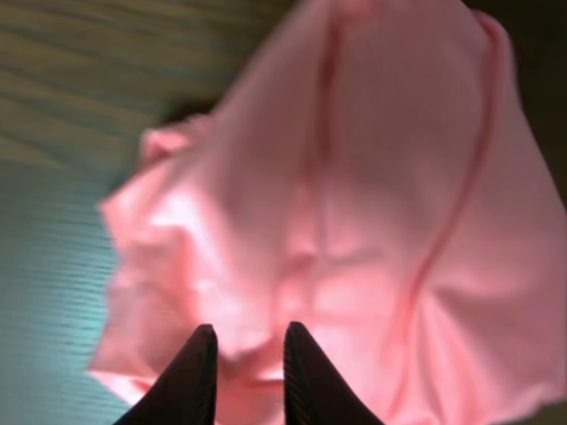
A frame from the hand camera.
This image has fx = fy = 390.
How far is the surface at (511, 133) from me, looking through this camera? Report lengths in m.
around 0.156 m

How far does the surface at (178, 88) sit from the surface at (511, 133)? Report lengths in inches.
around 5.6 in

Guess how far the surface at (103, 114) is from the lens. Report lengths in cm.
around 18.3 cm

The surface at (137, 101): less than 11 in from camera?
yes

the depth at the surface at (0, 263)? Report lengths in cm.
around 19.3 cm

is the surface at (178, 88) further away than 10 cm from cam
yes

